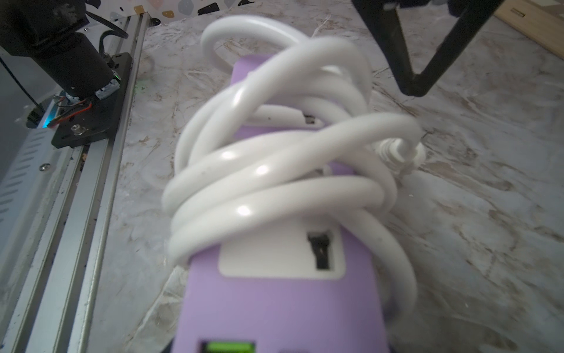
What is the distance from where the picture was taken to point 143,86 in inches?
11.99

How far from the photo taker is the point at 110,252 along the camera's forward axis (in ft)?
0.553

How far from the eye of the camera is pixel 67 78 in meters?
0.249

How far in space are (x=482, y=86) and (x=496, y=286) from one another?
0.222 meters

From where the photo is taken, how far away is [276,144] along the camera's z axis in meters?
0.052

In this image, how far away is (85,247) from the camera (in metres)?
0.175

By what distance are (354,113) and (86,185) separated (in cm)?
27.3

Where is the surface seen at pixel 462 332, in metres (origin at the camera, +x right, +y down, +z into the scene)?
(0.113, 0.090, 0.121)

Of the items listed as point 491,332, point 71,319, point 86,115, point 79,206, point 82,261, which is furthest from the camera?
point 86,115

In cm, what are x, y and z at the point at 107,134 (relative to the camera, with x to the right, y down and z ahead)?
(-21.2, -4.6, 24.4)

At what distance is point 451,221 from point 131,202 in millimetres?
284

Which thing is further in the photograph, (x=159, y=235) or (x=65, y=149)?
(x=65, y=149)

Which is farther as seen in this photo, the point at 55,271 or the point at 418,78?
the point at 55,271

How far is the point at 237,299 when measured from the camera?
0.160ft

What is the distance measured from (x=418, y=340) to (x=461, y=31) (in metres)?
0.162

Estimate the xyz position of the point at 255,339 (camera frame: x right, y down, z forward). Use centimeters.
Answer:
(-0.5, 3.5, 4.5)

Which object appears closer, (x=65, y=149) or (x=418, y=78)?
(x=418, y=78)

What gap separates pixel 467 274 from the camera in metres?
0.137

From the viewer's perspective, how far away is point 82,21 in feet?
0.785

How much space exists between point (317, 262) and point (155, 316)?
5.83 inches

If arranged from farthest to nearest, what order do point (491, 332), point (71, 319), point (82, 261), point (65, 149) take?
point (65, 149) → point (82, 261) → point (71, 319) → point (491, 332)

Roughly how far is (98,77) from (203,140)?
1.072ft

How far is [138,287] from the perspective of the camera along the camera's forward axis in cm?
15.1
